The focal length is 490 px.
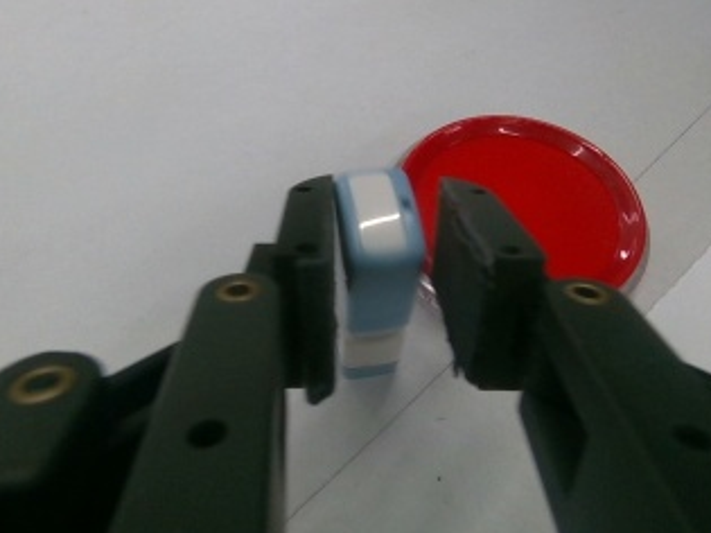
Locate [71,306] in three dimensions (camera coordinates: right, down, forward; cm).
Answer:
(-8.5, 1.2, 14.6)

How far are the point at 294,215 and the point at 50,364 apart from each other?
0.049 m

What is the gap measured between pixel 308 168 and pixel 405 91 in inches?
2.20

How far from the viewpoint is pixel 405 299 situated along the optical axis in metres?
0.103

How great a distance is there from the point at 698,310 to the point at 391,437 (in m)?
0.101

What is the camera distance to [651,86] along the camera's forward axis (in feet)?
0.659

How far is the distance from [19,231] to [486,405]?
6.16 inches

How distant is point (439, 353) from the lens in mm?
139

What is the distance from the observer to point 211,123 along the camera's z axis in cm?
18.7

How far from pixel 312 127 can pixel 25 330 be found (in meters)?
0.116

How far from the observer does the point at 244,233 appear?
160 millimetres

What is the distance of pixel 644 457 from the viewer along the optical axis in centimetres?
4.9

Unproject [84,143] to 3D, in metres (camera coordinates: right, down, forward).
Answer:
(-0.101, -0.046, 0.181)

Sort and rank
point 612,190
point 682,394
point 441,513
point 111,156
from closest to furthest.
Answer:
1. point 682,394
2. point 441,513
3. point 612,190
4. point 111,156

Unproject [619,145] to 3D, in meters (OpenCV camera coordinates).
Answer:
(0.099, -0.045, 0.183)

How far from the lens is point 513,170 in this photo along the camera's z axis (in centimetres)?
15.9

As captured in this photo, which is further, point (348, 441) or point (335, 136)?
point (335, 136)

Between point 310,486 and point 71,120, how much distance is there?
163mm

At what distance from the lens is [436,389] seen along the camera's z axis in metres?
0.134

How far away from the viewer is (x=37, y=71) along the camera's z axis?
203 millimetres

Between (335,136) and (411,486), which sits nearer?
(411,486)

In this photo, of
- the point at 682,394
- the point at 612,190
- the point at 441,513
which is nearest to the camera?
the point at 682,394
